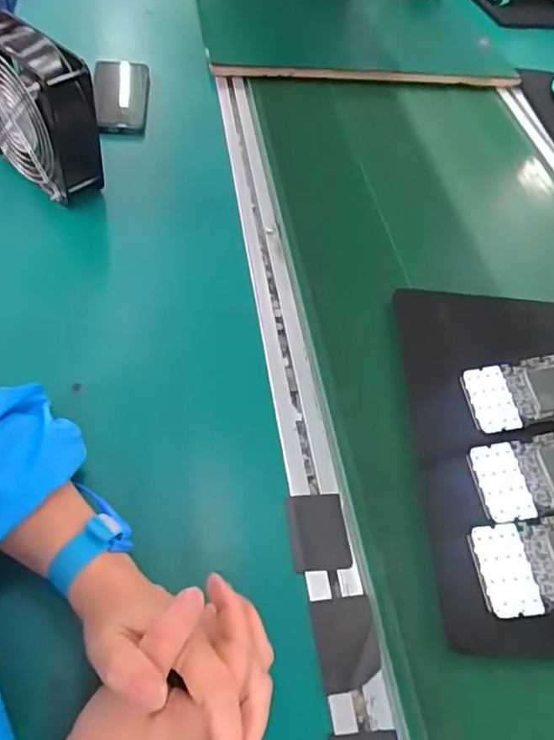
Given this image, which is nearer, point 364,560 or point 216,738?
point 216,738

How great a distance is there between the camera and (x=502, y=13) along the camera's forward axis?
1102mm

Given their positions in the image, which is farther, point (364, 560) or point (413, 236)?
point (413, 236)

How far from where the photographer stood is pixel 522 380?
1.767 feet

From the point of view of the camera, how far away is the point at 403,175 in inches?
32.45

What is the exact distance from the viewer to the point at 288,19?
3.589 ft

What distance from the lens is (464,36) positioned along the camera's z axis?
1.06m

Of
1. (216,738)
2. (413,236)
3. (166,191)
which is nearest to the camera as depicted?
(216,738)

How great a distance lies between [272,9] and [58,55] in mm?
690

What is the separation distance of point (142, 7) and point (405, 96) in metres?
0.53

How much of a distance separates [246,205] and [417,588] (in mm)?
470

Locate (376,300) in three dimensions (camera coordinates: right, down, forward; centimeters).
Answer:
(10.9, -7.7, 64.7)

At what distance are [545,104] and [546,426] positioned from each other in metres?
0.65

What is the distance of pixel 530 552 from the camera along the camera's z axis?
0.45m

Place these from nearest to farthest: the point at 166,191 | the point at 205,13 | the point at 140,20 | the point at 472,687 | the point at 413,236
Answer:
the point at 472,687
the point at 166,191
the point at 413,236
the point at 140,20
the point at 205,13

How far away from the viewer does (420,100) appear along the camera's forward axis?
89.2cm

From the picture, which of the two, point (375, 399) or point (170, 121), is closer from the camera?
point (375, 399)

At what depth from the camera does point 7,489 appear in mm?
380

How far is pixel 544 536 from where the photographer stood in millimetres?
451

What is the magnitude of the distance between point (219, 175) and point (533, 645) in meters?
0.60

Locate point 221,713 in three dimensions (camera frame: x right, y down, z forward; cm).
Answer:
(-2.8, 17.0, 29.2)

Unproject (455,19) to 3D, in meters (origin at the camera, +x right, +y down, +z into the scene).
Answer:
(0.328, -0.645, 1.079)

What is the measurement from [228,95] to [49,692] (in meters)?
0.77
